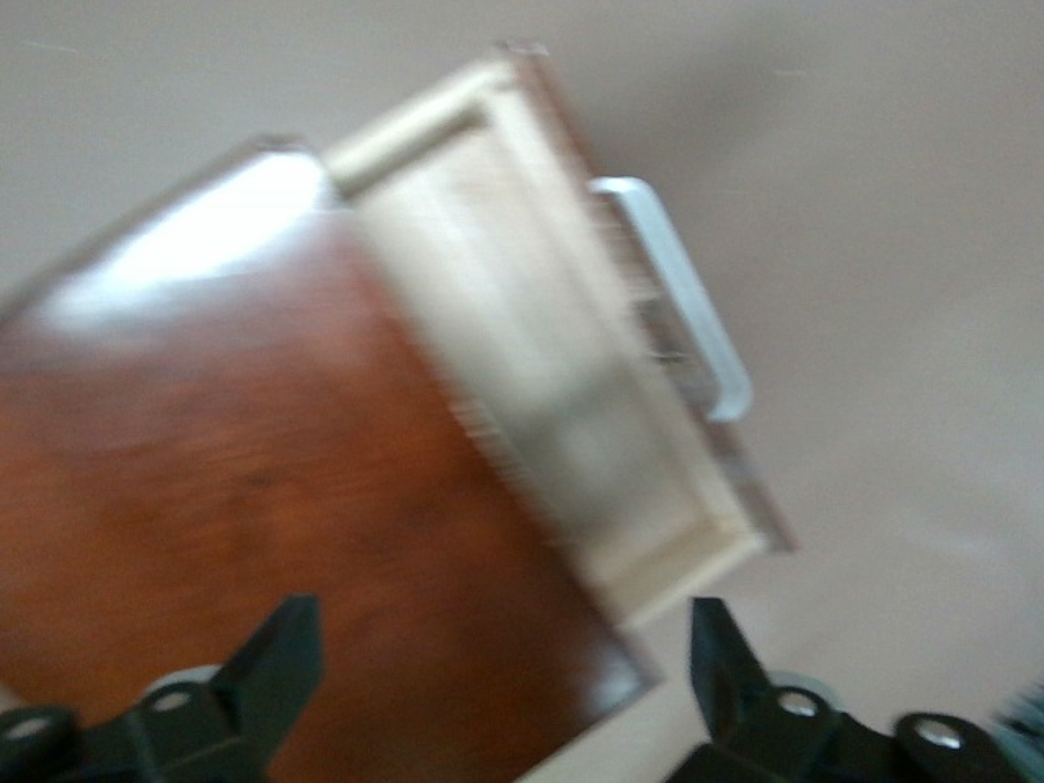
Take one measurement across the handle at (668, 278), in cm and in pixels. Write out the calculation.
Physical size ~ 16.5 cm
Edges: (617, 178), (739, 416)
Size in the image = sqrt((739 - 617)**2 + (416 - 178)**2) = 267 px
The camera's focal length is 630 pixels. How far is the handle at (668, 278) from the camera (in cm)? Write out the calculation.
Depth = focal length * physical size / size in the image = 630 * 16.5 / 267 = 38.9 cm
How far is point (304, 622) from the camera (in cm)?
14.1
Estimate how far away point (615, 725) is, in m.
0.627
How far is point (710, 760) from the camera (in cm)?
8.5
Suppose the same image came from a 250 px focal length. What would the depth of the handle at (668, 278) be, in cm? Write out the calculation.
Depth = focal length * physical size / size in the image = 250 * 16.5 / 267 = 15.4 cm
